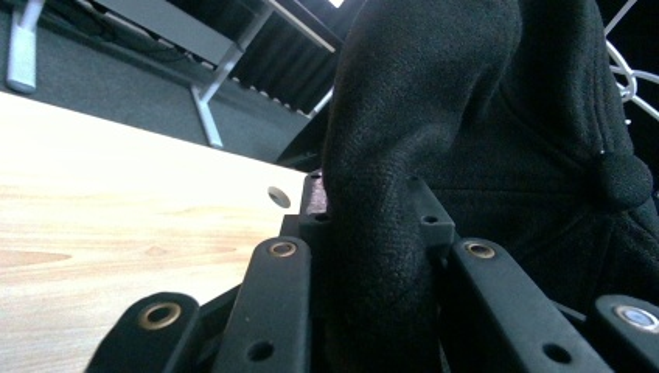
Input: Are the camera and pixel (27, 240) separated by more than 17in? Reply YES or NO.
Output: NO
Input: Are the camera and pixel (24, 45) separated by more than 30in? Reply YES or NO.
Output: YES
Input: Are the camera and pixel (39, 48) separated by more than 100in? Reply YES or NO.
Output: NO
